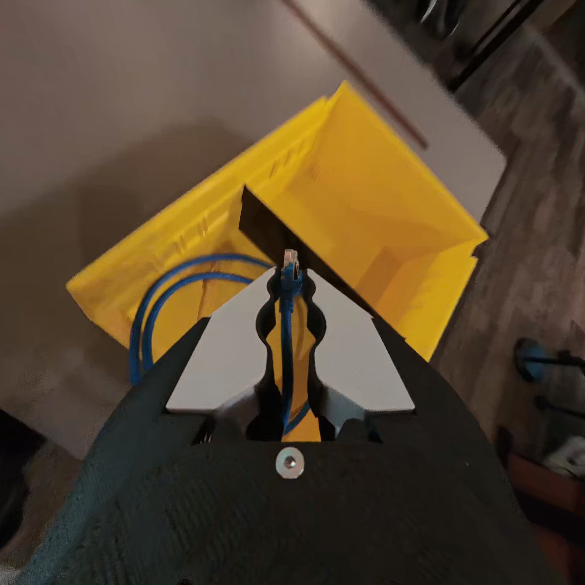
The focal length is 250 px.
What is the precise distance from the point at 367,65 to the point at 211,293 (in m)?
0.467

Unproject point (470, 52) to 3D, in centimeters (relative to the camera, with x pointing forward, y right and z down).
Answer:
(183.4, 132.8, -179.3)

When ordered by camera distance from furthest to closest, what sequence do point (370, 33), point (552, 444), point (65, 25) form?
point (552, 444)
point (370, 33)
point (65, 25)

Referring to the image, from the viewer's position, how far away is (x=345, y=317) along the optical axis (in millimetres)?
95

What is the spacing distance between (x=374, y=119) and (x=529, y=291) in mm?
1908

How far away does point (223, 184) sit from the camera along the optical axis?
179mm

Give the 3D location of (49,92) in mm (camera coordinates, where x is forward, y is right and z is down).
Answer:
(240, -238, -196)

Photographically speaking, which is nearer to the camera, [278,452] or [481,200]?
[278,452]

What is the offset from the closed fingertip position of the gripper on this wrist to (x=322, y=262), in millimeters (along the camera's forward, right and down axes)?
(64, 27, -13)

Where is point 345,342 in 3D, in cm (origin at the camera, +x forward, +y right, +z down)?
(8.4, 1.8, 1.7)

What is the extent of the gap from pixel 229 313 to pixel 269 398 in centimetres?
3.7

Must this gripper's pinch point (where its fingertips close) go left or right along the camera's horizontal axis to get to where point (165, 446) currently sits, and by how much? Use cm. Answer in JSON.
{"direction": "left", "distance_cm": 2.9}

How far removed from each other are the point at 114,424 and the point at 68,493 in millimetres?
790

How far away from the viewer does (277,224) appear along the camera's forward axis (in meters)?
0.216

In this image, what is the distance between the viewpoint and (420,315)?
0.780ft

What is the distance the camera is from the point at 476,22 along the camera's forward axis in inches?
79.35

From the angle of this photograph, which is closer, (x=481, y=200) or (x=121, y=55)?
(x=121, y=55)

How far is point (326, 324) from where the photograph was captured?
9.2cm

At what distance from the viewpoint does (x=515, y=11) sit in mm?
2306

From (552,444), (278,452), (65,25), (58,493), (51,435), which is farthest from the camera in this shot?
(552,444)

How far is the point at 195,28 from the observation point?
1.029 ft

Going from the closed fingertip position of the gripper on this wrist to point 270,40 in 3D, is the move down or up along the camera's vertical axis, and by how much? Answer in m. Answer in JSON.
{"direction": "up", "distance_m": 0.349}

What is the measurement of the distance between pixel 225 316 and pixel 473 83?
8.821 ft

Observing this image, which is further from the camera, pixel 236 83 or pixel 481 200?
pixel 481 200

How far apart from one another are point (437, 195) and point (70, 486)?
0.966 meters

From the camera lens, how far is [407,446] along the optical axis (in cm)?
5.6

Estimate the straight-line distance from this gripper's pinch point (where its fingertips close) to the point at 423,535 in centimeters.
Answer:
12.6
